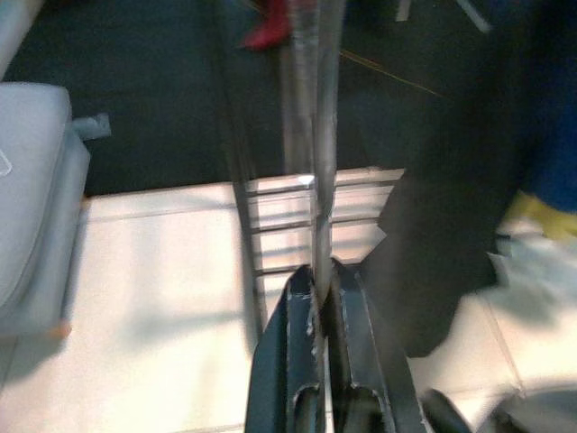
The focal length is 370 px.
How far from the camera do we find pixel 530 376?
2.313 feet

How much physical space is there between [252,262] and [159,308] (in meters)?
0.235

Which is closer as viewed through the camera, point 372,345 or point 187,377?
point 372,345

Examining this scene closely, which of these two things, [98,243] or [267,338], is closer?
[267,338]

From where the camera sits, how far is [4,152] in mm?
640

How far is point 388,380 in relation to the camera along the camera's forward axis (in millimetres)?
66

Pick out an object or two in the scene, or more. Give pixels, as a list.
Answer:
- hanger wire (320, 143)

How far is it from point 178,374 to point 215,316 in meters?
0.134

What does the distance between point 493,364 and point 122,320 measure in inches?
30.42

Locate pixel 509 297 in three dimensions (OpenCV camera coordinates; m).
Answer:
(0.483, 0.182, 0.804)

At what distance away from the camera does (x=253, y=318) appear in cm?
77.7

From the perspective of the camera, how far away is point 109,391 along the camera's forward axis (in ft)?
2.338

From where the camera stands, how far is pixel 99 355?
749mm

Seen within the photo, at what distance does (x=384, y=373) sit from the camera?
67mm

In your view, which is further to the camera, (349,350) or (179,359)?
(179,359)

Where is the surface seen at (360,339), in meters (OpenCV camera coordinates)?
(0.014, 0.025, 0.073)

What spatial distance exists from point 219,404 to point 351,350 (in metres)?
0.718

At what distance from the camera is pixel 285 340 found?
0.251 feet
